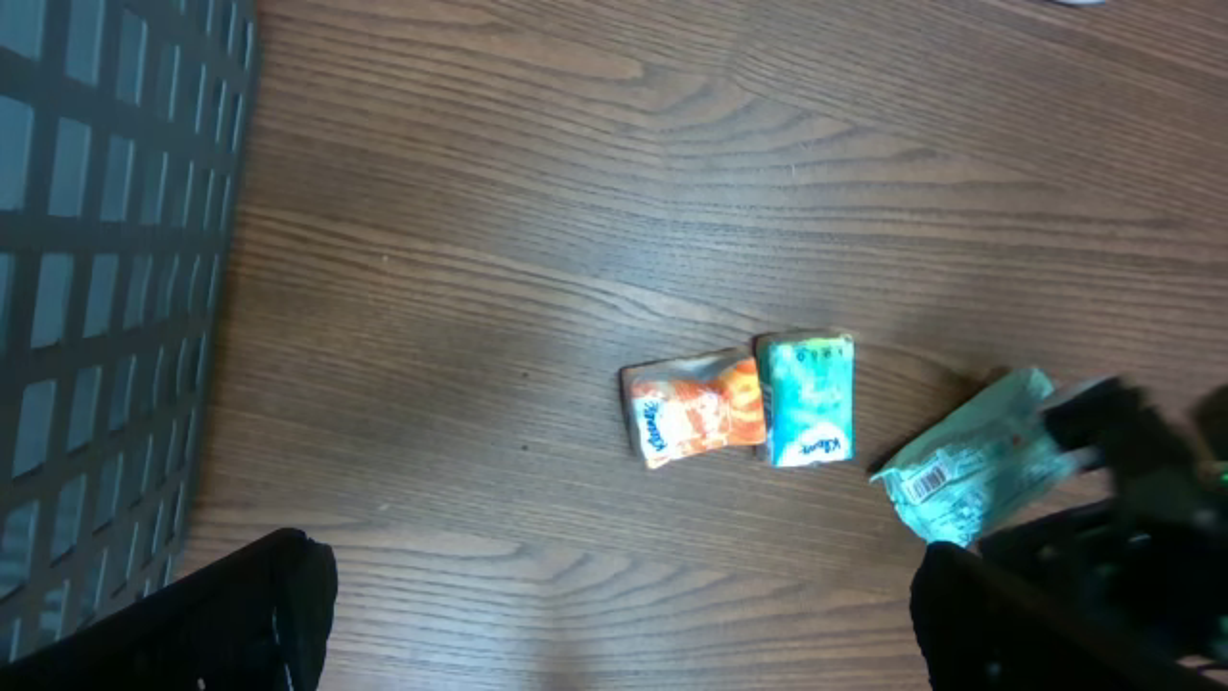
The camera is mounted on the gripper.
- Facing the same way as the lens, would the grey basket at pixel <125, 70> be off to your right or left?
- Left.
- Which vertical line of a 3x3 composition grid lies closer to the grey basket at pixel <125, 70>: left or right?
- Left.
